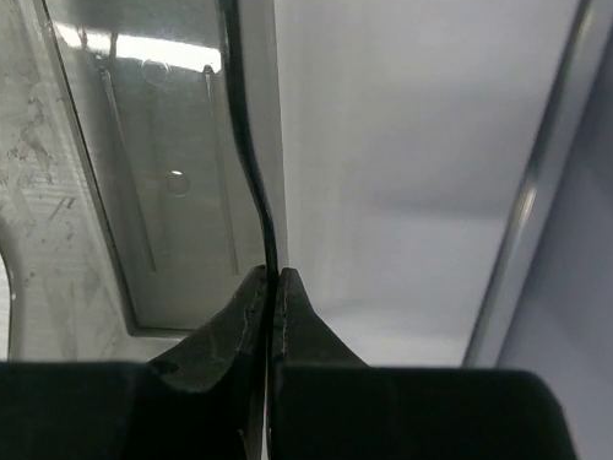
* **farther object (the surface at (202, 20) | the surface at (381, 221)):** surface at (381, 221)
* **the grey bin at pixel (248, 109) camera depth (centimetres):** 15.7
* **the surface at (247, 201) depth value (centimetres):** 17.1
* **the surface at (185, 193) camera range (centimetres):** 17.0
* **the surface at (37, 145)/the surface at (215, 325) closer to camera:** surface at (215, 325)
